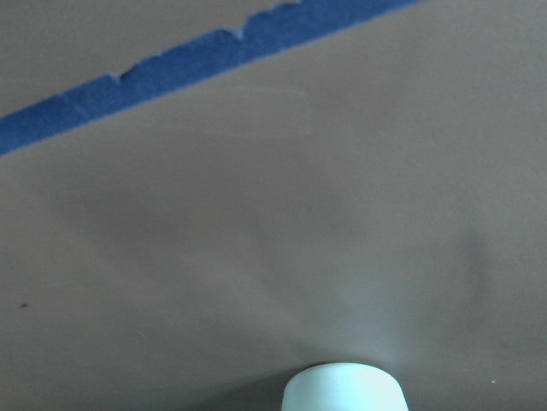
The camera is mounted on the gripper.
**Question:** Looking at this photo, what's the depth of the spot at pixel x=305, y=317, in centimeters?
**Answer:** It's roughly 16.2 cm from the lens.

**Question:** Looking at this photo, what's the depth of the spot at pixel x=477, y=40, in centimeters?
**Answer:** It's roughly 8.8 cm from the lens.

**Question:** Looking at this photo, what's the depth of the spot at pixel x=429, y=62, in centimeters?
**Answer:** It's roughly 9.2 cm from the lens.

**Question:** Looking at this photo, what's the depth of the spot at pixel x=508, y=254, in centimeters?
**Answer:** It's roughly 13.3 cm from the lens.

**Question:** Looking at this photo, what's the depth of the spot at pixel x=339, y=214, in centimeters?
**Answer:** It's roughly 12.4 cm from the lens.

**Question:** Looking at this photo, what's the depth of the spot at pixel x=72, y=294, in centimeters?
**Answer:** It's roughly 15.8 cm from the lens.

